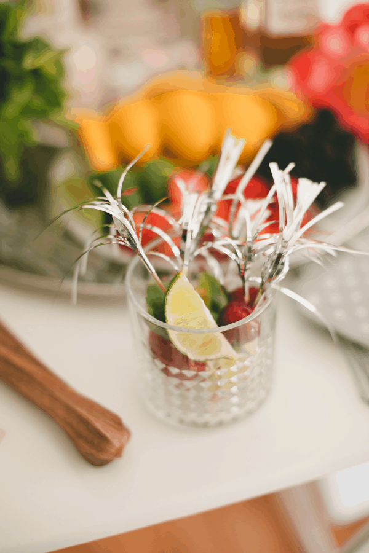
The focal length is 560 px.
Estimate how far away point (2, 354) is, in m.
0.355
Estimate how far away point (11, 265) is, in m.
0.438
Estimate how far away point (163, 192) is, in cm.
45.0
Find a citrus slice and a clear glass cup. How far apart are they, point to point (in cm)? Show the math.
Citrus slice: at (193, 319), depth ≈ 30.2 cm
Clear glass cup: at (198, 379), depth ≈ 32.5 cm
Gap across the image ≈ 3.7 cm
Depth gap = 32.5 − 30.2 = 2.3 cm
Total distance = √(gap across the image² + depth gap²) = √(3.7² + 2.3²) = 4.4 cm
